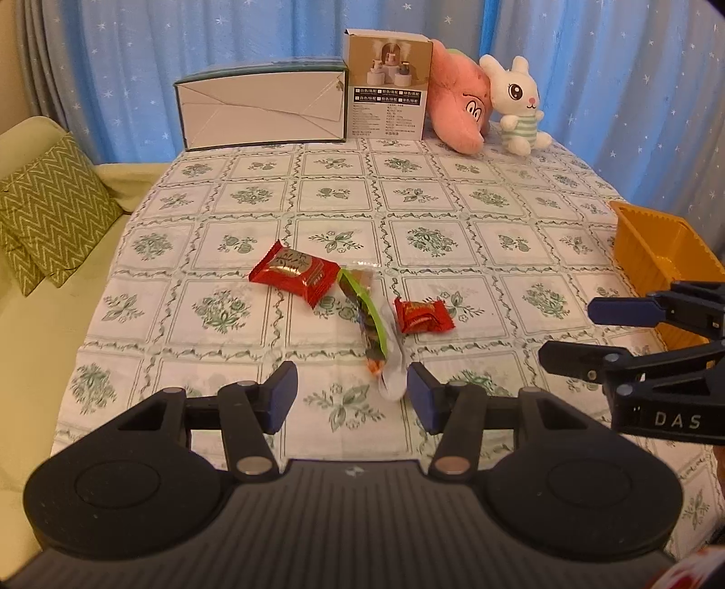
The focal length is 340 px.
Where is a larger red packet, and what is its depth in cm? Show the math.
Pixel: (308, 277)
Opposite edges: (262, 259), (329, 287)
Apparent size = √((329 − 262)² + (287 − 259)²) = 73 px
Real size ≈ 6.2 cm
Distance from the camera = focal length × real size ÷ apparent size = 340 × 6.2 ÷ 73 = 28.9 cm
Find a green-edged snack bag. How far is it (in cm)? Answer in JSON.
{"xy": [371, 324], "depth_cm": 23.9}
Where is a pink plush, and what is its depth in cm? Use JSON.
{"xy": [459, 107], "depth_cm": 49.0}
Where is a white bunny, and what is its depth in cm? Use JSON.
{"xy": [514, 94], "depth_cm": 45.8}
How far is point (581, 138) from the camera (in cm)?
71.3
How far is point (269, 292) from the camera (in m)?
0.29
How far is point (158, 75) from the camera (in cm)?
74.3
